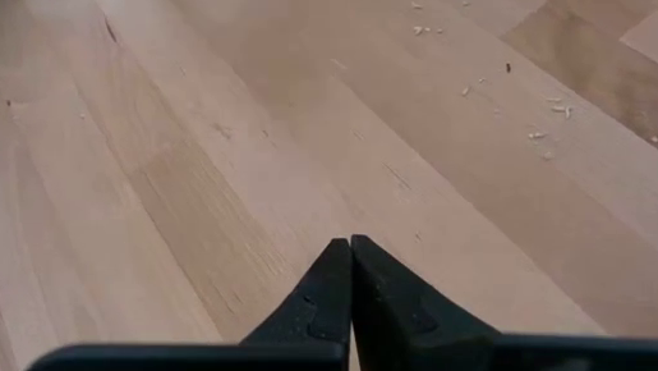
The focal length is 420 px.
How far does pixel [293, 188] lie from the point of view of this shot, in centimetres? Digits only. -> 23.2
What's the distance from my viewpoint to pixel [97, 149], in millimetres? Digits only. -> 258
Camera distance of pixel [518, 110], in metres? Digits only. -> 0.241
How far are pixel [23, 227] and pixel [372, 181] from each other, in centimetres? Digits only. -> 20.9
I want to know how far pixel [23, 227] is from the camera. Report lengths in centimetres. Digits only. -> 23.8
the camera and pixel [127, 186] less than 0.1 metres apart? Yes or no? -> no
